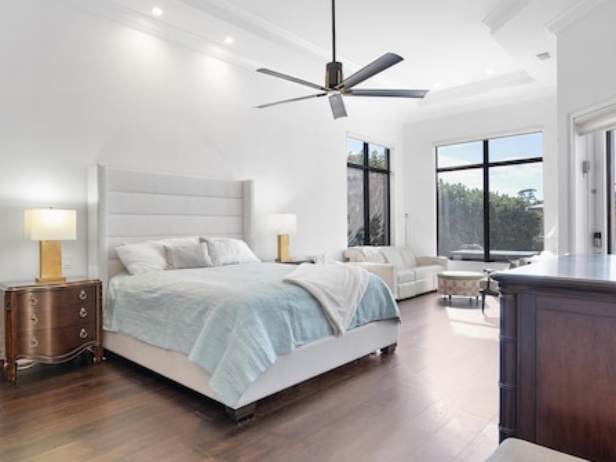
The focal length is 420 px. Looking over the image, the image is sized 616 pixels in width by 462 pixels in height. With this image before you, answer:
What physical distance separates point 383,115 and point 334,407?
20.4 ft

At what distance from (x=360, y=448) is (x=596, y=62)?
4.08 m

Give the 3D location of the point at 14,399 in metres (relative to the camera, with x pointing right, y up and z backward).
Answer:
(-1.95, -1.12, -2.58)

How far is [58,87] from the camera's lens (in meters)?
3.53

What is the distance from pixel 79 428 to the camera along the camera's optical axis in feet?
7.34

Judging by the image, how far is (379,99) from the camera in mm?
7354

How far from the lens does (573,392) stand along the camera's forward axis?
166 cm

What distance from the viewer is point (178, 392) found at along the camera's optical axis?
9.24ft

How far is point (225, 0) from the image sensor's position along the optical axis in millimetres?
4153

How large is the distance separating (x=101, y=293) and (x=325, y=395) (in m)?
1.99

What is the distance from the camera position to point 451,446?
2.27 metres

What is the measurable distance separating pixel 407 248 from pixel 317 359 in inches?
206

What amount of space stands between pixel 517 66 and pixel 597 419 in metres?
6.08

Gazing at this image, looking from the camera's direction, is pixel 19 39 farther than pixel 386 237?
No

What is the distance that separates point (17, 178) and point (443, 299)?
579cm

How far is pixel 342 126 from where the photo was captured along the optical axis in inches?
275

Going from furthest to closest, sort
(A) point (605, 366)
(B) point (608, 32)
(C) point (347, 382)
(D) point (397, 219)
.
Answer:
(D) point (397, 219) → (B) point (608, 32) → (C) point (347, 382) → (A) point (605, 366)

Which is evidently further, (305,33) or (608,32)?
(305,33)

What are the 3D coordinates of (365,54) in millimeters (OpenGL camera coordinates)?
(733, 2313, -5652)

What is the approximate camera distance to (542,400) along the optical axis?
1723mm

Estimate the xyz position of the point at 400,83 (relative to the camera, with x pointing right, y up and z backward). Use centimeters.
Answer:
(139, 228, -671)

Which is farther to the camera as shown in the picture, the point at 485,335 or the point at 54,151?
the point at 485,335

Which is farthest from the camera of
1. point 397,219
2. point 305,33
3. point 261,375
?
point 397,219
